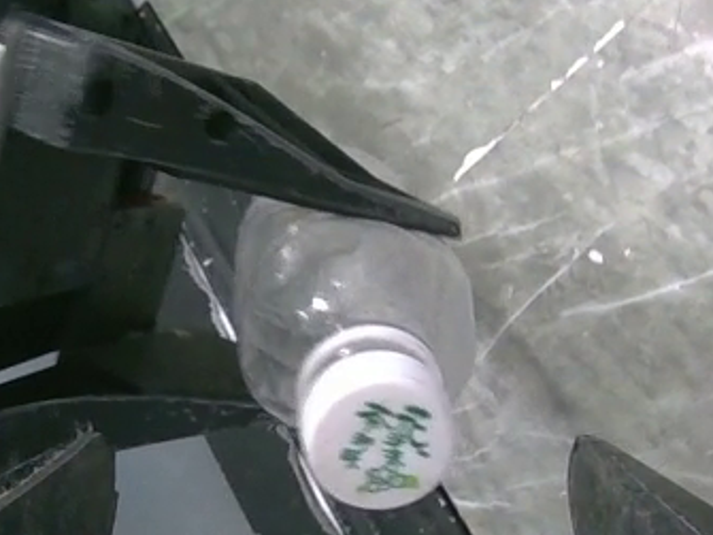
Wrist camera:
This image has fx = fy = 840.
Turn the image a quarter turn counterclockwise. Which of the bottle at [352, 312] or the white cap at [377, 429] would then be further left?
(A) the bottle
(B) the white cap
(A)
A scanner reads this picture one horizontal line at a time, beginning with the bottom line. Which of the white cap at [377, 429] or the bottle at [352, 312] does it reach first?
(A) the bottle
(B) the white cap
(B)
